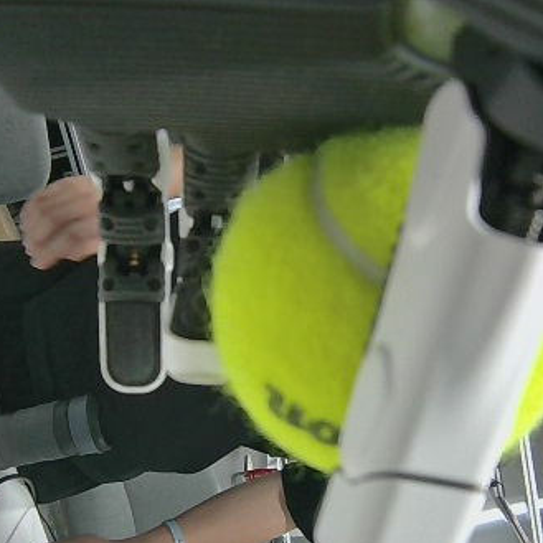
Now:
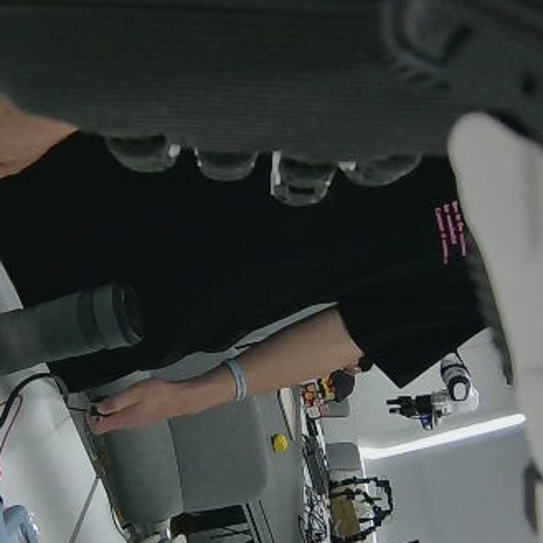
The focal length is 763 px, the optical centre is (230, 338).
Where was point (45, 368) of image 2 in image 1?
[16, 471]
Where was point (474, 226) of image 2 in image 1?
moved
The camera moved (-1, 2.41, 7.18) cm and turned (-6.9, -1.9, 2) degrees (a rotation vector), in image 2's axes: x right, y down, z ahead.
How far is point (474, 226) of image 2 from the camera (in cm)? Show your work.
In image 1: it moved, so can't triangulate
Estimated depth ≈ 16.6 cm
